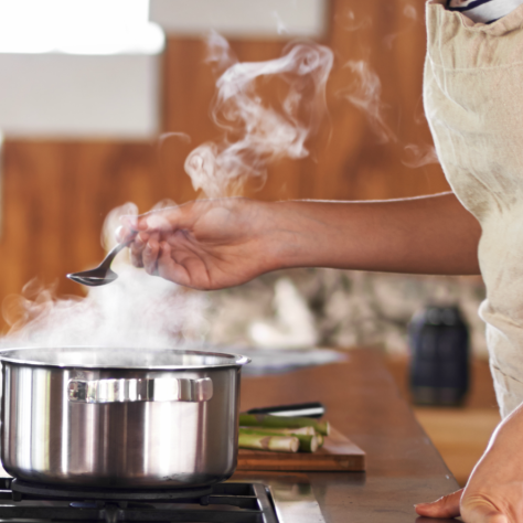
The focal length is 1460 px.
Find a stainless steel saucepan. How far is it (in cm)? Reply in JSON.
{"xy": [119, 416], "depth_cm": 103.9}
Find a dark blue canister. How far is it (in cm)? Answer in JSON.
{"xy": [439, 355], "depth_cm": 279.3}
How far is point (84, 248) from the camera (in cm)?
334.5
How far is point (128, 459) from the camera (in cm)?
104.5
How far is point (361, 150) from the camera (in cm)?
335.3
